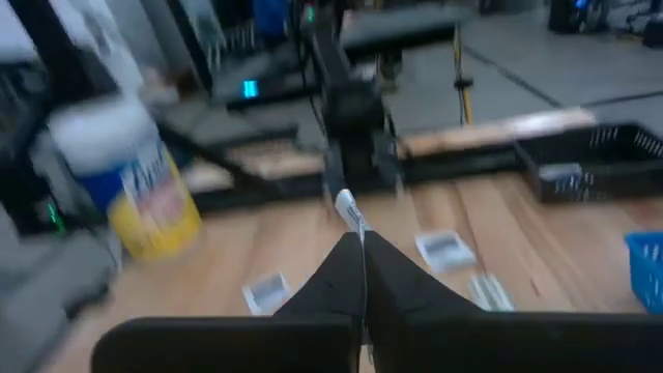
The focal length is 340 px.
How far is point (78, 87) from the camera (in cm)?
44.7
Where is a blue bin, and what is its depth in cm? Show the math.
Position in the image: (645, 242)
Edge pixels: (643, 233), (643, 305)
Size in the image = 305 - 233 = 72 px
Physical size ≈ 6.0 cm
Distance from the camera = focal length * physical size / size in the image = 340 * 6.0 / 72 = 28.3 cm
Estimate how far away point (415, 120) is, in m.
2.770
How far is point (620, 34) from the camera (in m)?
3.511
